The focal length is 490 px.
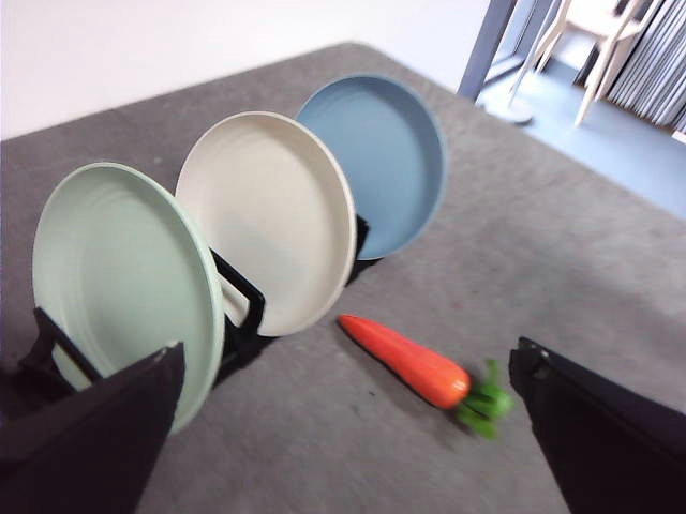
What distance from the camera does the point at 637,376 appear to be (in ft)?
1.764

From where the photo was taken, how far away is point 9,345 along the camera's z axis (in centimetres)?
43.1

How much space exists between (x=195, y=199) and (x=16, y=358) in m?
0.208

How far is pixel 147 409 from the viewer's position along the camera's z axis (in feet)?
0.340

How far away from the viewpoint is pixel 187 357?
122mm

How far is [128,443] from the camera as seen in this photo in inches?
3.83

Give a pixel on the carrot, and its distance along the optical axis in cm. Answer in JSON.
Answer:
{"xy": [407, 363], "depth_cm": 45.5}

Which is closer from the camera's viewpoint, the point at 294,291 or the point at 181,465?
the point at 181,465

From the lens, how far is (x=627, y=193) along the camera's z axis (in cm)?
80.2

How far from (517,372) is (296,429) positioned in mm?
330

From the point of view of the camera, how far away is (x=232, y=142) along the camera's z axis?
46.0 cm

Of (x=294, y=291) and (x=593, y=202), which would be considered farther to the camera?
(x=593, y=202)

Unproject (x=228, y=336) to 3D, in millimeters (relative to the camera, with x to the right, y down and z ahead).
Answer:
(-111, 72, 445)

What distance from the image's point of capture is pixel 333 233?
416 mm

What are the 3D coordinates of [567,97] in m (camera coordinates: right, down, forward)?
(1.297, -0.959, 2.933)

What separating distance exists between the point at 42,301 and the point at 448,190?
1.713 feet

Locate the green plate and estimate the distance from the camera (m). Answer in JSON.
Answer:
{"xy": [113, 269], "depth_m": 0.394}
